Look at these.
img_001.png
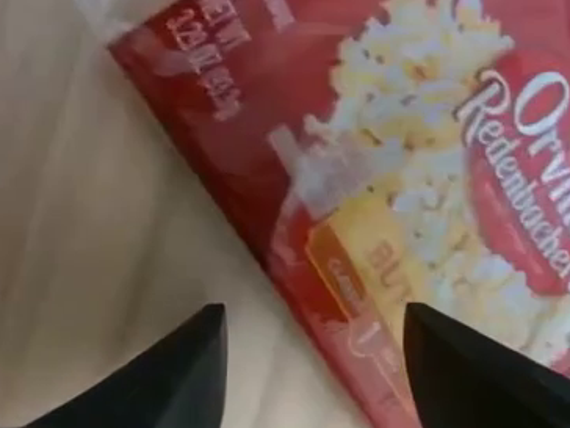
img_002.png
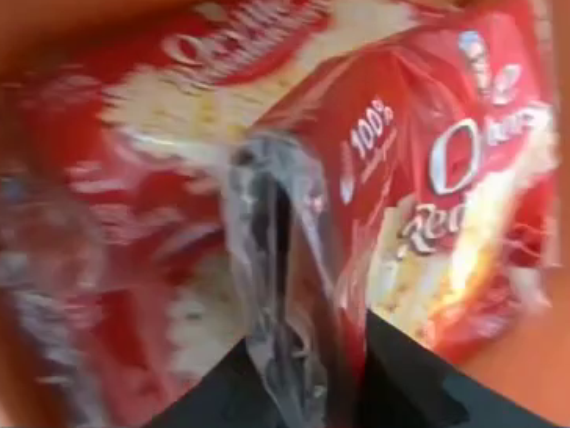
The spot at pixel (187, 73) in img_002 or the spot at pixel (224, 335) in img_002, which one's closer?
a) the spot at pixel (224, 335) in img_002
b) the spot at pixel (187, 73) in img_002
a)
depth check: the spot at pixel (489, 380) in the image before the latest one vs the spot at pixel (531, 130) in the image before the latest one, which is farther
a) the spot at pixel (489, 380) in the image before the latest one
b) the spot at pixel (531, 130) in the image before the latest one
b)
